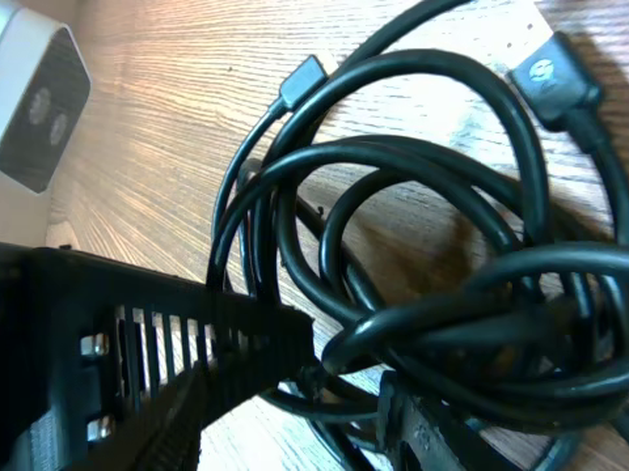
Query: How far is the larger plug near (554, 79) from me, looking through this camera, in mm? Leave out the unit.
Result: 105
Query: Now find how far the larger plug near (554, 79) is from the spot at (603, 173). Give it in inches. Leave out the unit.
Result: 1.0
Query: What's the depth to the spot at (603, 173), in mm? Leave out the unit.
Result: 103
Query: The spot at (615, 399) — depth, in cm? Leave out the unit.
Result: 8.6
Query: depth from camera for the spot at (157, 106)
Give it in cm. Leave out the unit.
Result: 32.3
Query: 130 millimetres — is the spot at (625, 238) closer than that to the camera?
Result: yep
